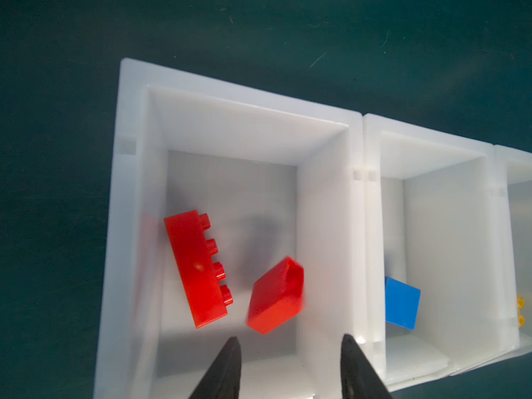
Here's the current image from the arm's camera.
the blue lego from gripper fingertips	0.132 m
